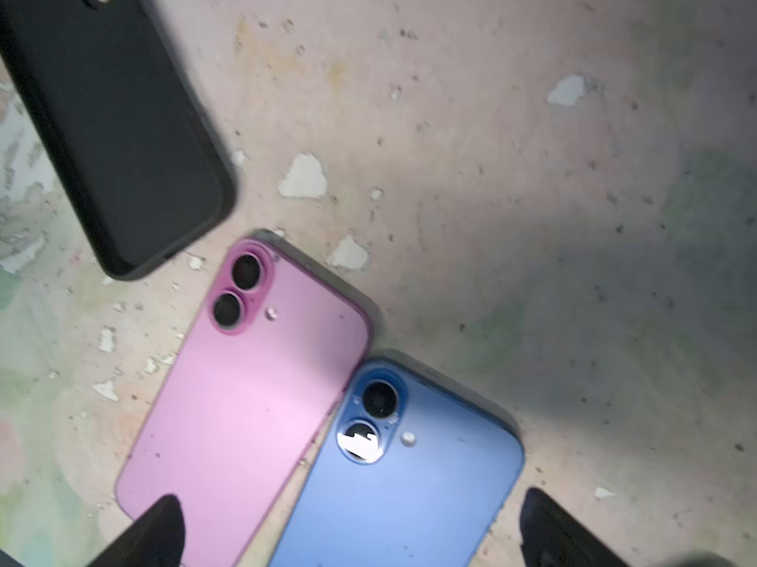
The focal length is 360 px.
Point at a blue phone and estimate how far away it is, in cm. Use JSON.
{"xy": [396, 502], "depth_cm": 14.6}
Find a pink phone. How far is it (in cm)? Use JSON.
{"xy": [241, 413], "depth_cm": 16.4}
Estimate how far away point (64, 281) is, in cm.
18.4
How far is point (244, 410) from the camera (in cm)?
16.3
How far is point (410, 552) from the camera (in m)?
0.147
